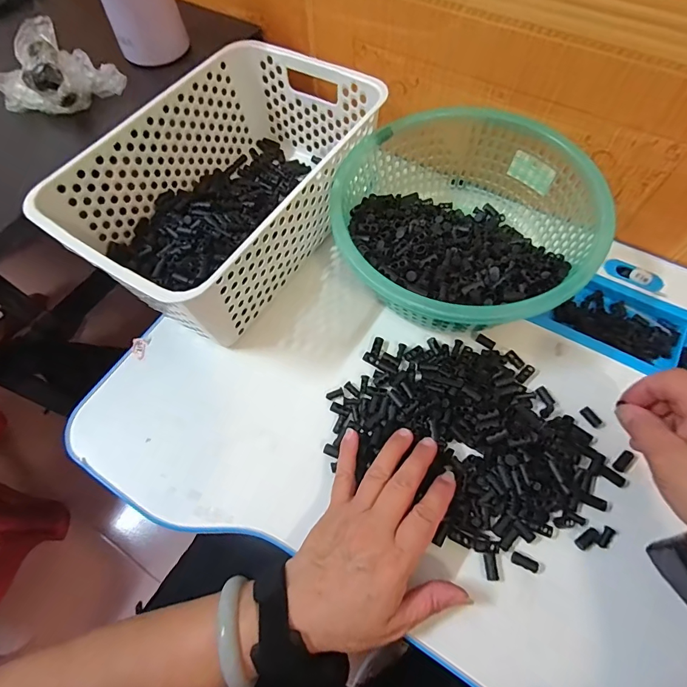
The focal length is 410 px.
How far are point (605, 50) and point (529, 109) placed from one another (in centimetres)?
7.3

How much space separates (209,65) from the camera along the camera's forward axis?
449mm

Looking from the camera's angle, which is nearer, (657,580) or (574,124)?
(657,580)

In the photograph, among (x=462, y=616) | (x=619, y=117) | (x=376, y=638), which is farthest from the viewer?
(x=619, y=117)

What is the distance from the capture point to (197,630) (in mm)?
292

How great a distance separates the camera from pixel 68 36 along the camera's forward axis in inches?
23.24

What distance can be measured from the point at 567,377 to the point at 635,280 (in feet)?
0.486

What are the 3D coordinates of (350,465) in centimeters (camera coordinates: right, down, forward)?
(0.6, 9.7, 32.7)

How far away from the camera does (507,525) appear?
1.048ft

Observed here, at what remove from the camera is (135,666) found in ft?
0.899

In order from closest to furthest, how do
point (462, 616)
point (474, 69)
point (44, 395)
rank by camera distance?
point (462, 616) → point (474, 69) → point (44, 395)

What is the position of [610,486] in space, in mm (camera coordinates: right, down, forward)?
(219, 117, 337)

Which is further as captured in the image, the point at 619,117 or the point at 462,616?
the point at 619,117

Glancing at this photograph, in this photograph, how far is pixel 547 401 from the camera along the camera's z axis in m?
0.363

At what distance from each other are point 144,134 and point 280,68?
171mm

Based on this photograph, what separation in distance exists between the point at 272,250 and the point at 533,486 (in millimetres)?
291

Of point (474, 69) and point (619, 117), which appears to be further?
point (474, 69)

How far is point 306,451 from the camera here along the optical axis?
35.7 cm

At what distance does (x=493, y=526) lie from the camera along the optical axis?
0.322m

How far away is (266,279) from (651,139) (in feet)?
1.200

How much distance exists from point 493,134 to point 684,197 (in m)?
0.187

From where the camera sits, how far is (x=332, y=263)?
1.480 ft

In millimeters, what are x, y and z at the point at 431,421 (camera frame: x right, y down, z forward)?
(75, 66, 349)
